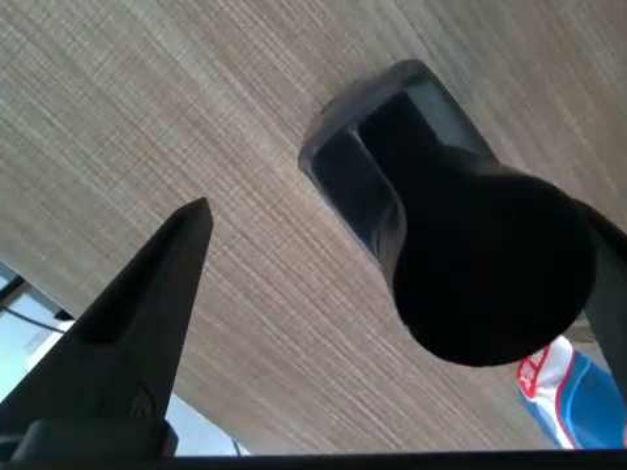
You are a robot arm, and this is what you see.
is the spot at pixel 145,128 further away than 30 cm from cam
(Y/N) N
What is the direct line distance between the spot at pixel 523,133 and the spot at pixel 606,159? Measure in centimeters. about 4.4 cm
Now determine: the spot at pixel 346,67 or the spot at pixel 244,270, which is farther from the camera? the spot at pixel 244,270
